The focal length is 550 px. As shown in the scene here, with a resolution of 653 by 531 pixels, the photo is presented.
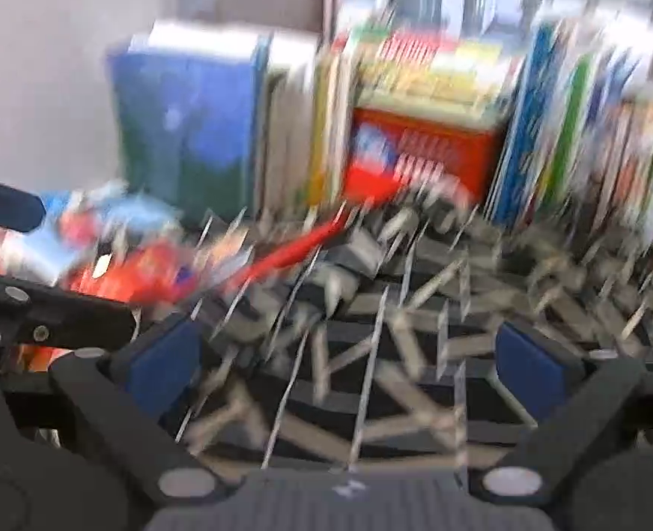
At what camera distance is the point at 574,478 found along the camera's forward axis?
0.061 m

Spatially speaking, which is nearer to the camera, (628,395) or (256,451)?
(628,395)

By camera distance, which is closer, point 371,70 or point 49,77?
point 49,77

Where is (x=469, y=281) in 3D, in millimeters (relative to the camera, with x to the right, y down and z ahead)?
(168, 21, 649)

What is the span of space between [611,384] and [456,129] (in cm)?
69.3

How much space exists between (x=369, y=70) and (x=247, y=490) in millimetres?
790

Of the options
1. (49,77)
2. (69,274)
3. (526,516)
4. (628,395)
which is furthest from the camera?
(49,77)

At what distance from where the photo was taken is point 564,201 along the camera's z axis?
2.356 ft

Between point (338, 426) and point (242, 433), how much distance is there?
0.262ft

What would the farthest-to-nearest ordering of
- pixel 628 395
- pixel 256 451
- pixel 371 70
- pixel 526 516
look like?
pixel 371 70 > pixel 256 451 > pixel 628 395 > pixel 526 516

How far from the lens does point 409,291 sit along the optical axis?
62.7 centimetres

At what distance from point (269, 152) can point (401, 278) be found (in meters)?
0.215

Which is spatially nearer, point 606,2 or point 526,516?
point 526,516

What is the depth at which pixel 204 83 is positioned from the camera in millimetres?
572

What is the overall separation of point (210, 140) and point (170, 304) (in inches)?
8.21

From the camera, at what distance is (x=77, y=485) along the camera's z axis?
0.186ft

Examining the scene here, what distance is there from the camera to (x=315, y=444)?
44.0 cm

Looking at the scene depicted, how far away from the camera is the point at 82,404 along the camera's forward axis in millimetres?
73

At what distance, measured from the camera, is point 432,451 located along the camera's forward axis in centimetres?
43.4

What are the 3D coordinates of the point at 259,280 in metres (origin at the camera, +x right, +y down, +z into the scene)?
(-0.068, 0.016, 0.563)

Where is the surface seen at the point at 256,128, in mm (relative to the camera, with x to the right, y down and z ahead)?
(-75, -144, 578)

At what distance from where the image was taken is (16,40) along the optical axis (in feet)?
1.704

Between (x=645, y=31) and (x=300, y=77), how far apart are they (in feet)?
1.774
